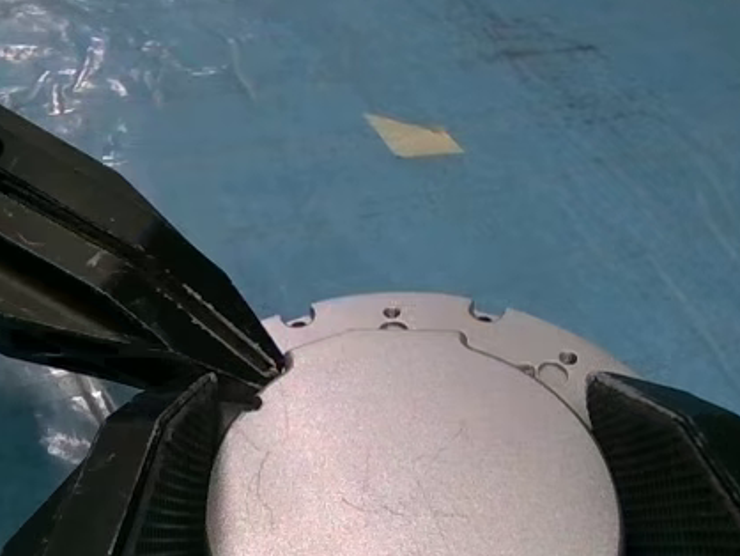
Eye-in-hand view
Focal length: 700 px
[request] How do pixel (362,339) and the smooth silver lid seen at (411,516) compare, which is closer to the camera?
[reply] The smooth silver lid seen at (411,516).
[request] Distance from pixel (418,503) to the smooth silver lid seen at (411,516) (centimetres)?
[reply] 0.2 cm.
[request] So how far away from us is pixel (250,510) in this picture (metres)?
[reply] 0.085 m.
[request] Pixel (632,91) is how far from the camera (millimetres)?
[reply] 297 mm.
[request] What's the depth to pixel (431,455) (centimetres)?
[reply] 9.1 cm.
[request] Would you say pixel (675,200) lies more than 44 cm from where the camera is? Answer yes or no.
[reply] No.
